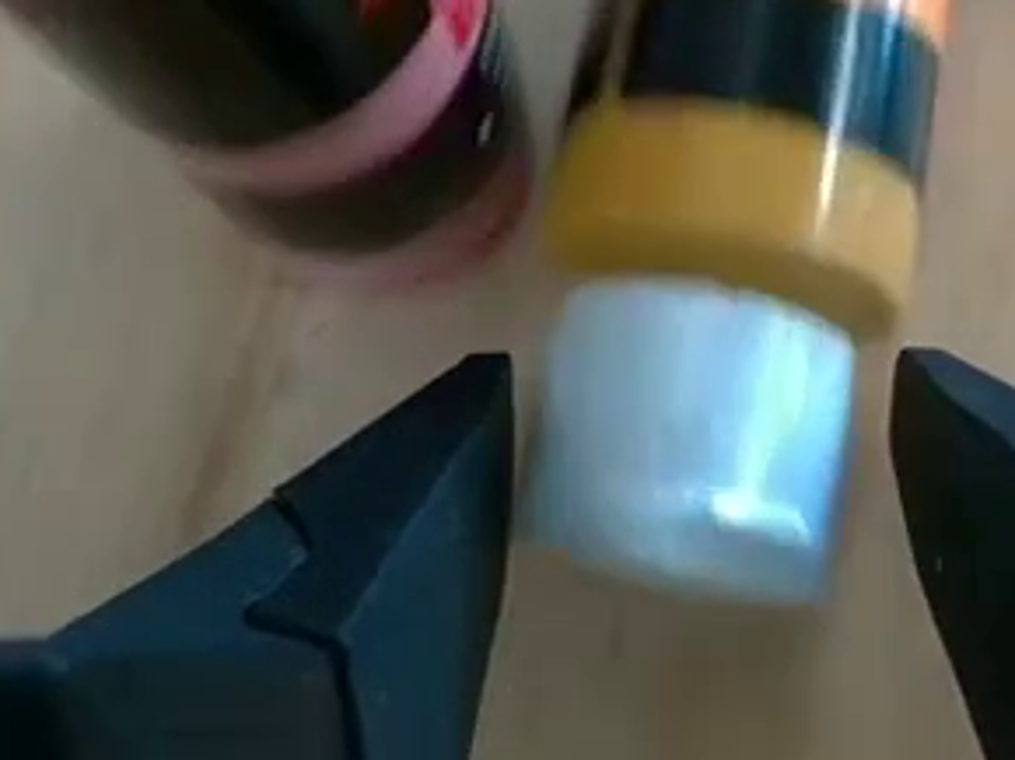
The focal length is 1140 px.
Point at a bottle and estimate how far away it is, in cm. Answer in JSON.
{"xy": [733, 222], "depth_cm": 8.6}
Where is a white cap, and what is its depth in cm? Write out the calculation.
Pixel: (691, 453)
Endpoints: (673, 590), (715, 284)
Size in the image = √((715 - 673)² + (590 - 284)²) = 309 px
Actual size ≈ 2.4 cm
Depth = focal length × actual size / size in the image = 1140 × 2.4 / 309 = 8.9 cm
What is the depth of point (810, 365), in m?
0.089
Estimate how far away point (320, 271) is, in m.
0.116
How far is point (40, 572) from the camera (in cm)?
11.3
